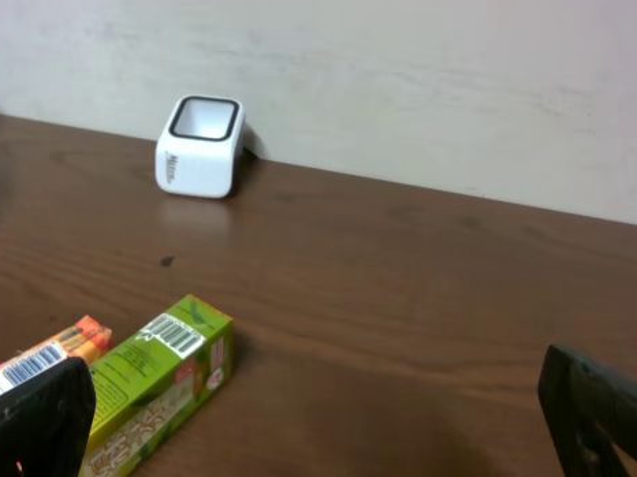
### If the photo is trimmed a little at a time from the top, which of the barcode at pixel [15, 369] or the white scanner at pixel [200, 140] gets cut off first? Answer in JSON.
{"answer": "the white scanner"}

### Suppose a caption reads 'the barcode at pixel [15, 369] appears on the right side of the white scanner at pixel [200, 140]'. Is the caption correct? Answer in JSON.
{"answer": "no"}

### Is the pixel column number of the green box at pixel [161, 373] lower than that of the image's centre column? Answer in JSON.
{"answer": "yes"}

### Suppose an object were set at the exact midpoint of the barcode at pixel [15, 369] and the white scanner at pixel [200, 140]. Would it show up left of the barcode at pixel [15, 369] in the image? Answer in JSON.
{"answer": "no"}

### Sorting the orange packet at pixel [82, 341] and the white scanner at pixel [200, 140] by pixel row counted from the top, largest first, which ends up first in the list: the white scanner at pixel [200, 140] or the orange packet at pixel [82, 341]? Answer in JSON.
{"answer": "the orange packet"}

